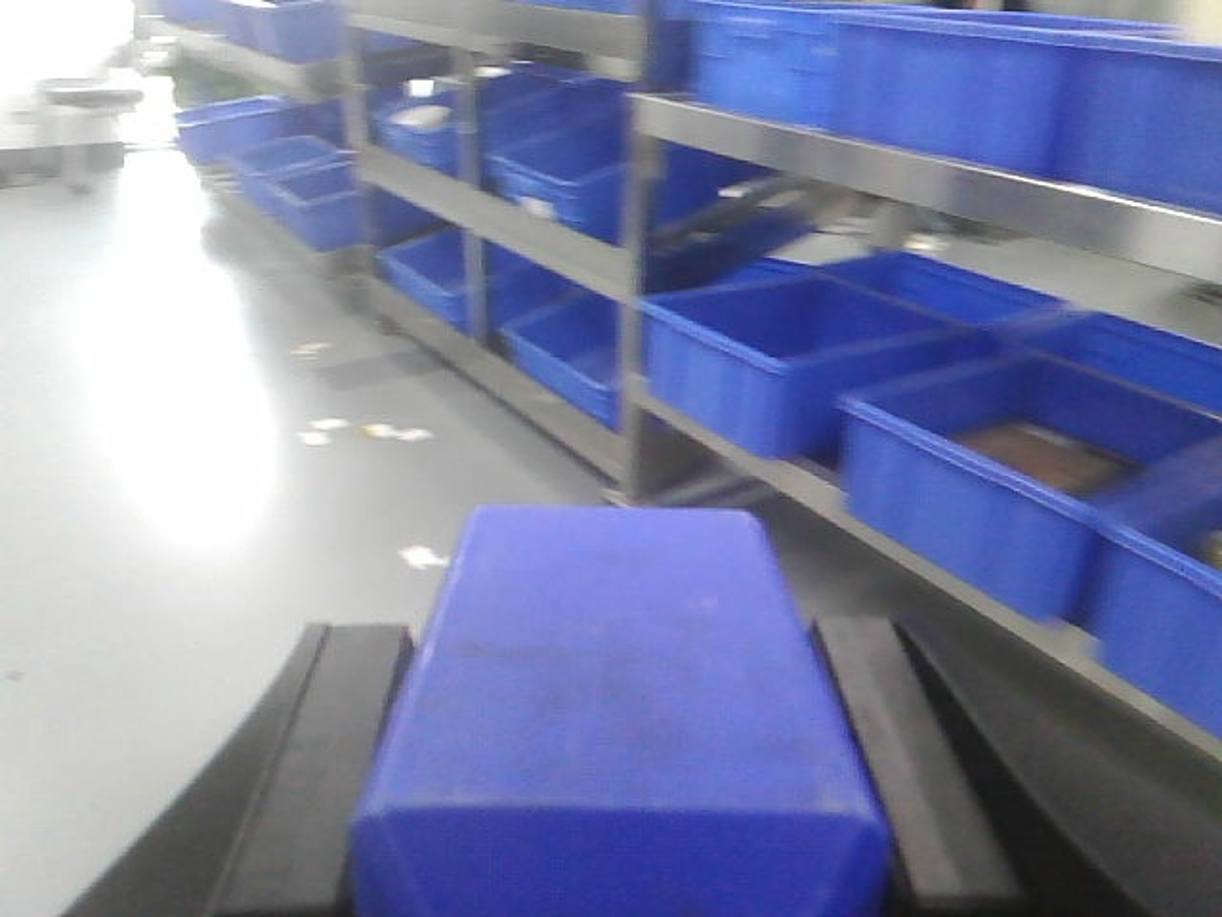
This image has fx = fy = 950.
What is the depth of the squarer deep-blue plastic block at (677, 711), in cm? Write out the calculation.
Actual span: about 4.6 cm
Opposite edges: (394, 711), (842, 711)
Span in pixels = 842 - 394 = 448 px
Depth = focal length * actual span / span in pixels = 950 * 4.6 / 448 = 9.8 cm
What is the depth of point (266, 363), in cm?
284.3
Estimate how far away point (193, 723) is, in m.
1.594
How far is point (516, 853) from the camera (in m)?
0.089
